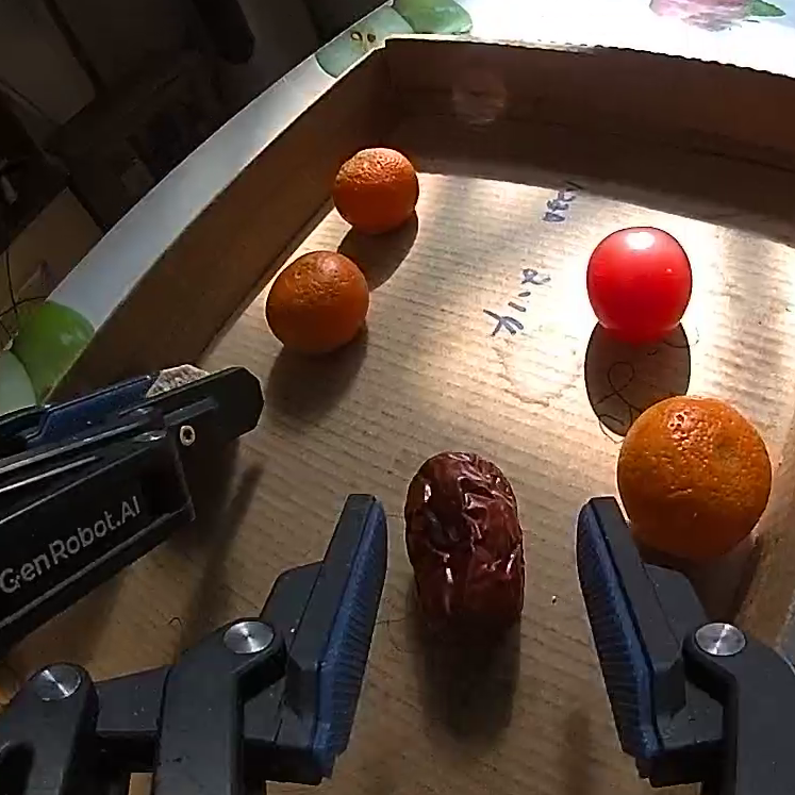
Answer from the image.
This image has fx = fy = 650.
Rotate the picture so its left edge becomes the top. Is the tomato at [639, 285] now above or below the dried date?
Below
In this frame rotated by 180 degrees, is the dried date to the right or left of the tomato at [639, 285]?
Right
